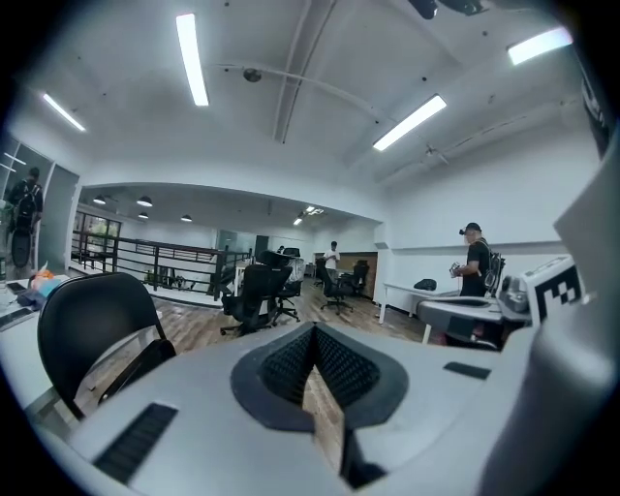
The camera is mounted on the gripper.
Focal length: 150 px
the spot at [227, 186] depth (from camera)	2.42 m.
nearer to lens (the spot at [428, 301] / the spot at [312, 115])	The spot at [428, 301].
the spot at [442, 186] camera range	2.13 m.
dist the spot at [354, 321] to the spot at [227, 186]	3.44 m.
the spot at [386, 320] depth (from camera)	2.49 m.
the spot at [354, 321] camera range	2.44 m.
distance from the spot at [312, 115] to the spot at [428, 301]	3.08 m.
